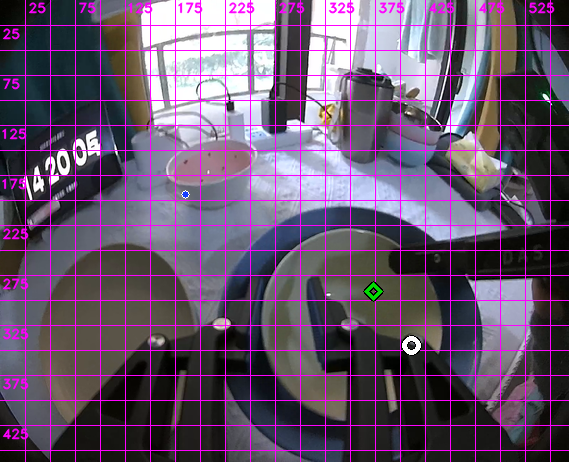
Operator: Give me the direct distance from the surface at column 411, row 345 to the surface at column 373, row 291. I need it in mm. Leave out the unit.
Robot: 92
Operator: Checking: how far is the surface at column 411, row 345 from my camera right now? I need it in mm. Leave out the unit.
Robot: 61
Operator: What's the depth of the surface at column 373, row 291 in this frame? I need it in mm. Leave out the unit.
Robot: 150
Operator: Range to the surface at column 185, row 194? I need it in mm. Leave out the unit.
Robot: 241
